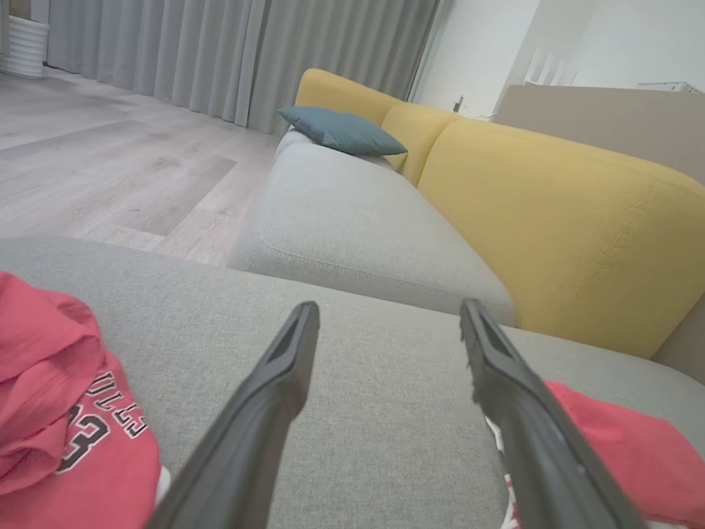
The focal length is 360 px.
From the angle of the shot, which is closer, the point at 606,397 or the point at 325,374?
the point at 325,374

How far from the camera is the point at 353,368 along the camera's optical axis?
311 millimetres

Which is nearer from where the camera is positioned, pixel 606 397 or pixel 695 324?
pixel 606 397

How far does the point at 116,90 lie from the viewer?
10.355 ft

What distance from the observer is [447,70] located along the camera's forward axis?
257.8cm

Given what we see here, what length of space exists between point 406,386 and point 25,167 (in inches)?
64.53

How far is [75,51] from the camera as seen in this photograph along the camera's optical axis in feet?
10.329

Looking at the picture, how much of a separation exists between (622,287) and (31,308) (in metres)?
0.794

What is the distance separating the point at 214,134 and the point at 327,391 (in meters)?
2.866

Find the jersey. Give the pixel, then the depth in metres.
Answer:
[13,397], 0.176 metres

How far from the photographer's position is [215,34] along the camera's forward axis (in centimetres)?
318.3

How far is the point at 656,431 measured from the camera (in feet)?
0.838

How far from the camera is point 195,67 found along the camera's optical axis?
326.3cm

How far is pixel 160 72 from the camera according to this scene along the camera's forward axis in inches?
128.42

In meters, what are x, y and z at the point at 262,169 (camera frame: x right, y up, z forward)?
(-0.558, 0.595, 2.341)

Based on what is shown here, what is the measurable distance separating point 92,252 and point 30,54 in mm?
3122

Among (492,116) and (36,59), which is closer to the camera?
(492,116)

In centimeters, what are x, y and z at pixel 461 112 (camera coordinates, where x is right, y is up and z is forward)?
(66.4, 92.7, 216.0)
